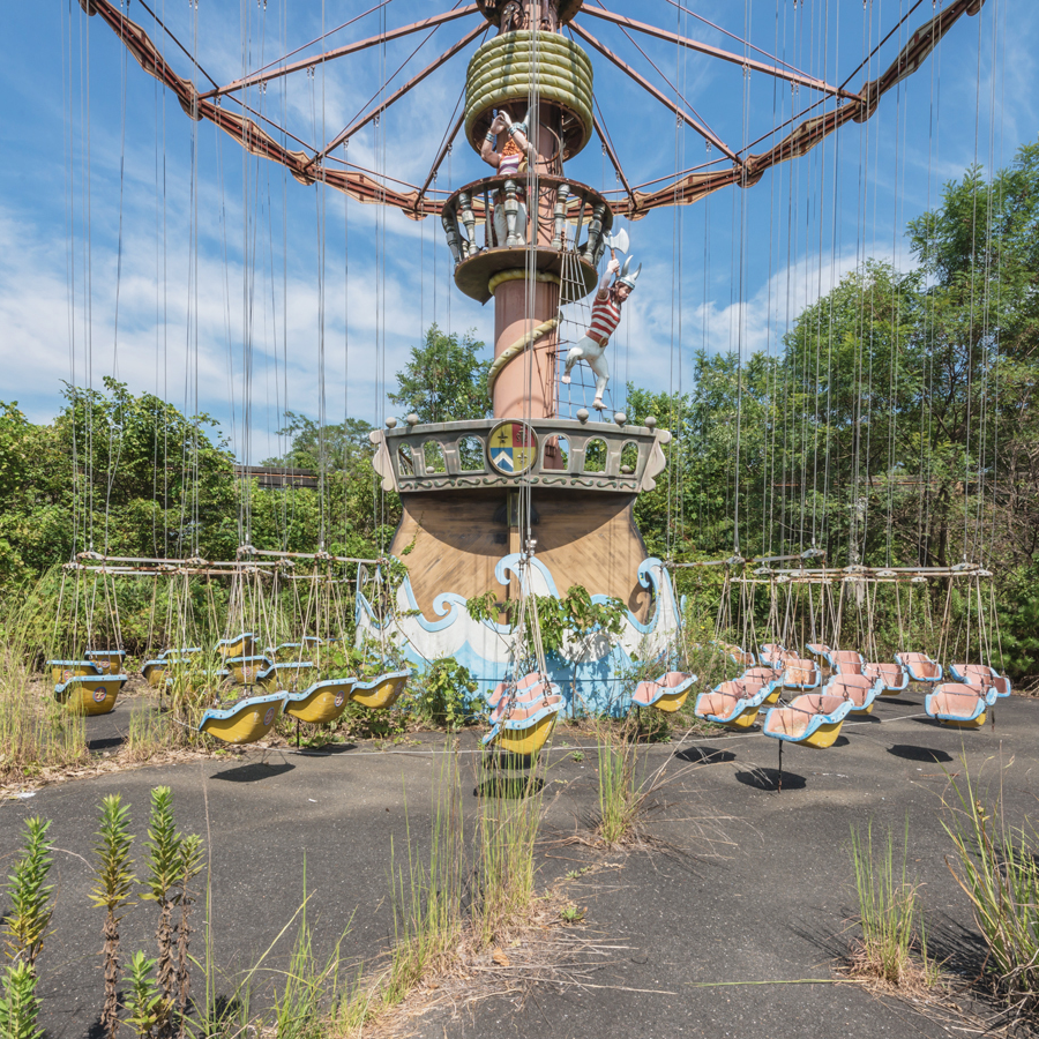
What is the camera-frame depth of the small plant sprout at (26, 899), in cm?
169.0
